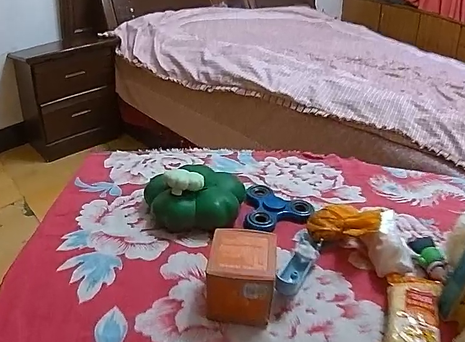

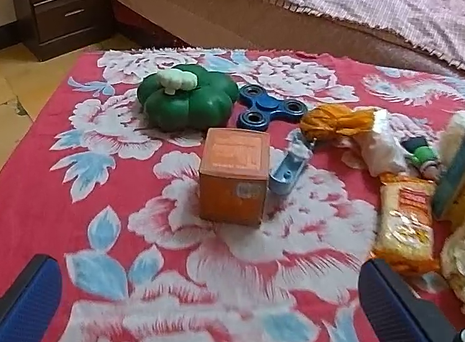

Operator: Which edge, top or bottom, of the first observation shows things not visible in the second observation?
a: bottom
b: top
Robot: b
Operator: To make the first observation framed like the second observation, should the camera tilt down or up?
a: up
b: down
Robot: b
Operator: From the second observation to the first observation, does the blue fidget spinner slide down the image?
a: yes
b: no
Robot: a
